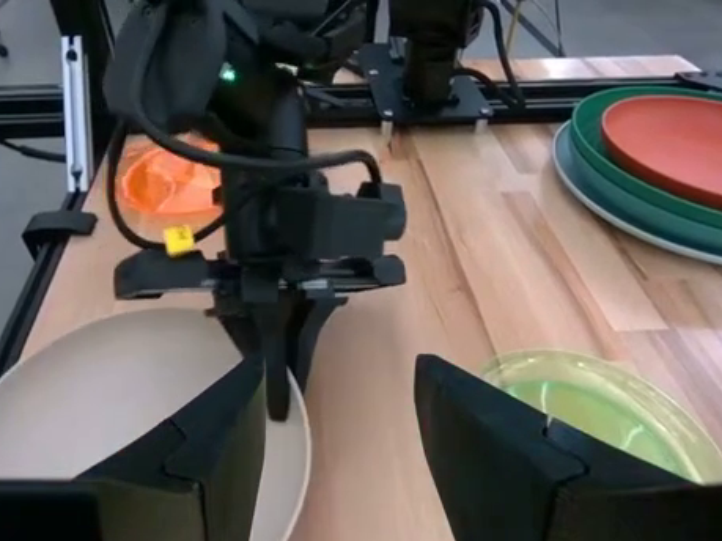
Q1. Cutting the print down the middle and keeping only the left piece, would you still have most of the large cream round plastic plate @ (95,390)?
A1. yes

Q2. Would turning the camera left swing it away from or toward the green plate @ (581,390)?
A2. away from

